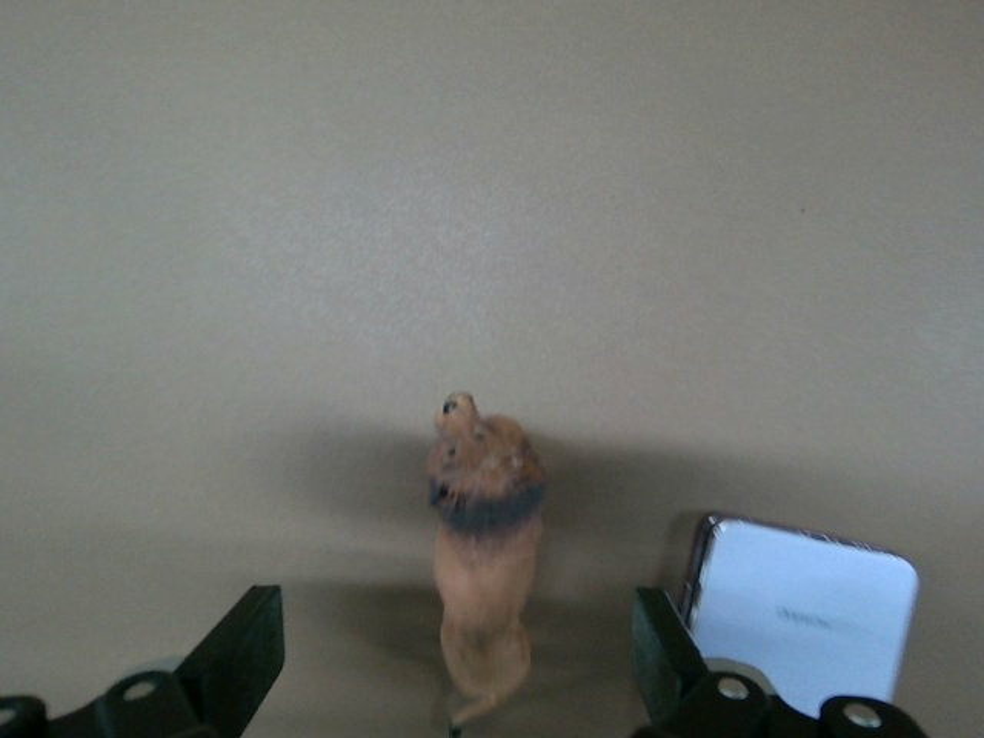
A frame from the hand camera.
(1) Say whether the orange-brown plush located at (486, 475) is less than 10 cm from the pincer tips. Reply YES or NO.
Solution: YES
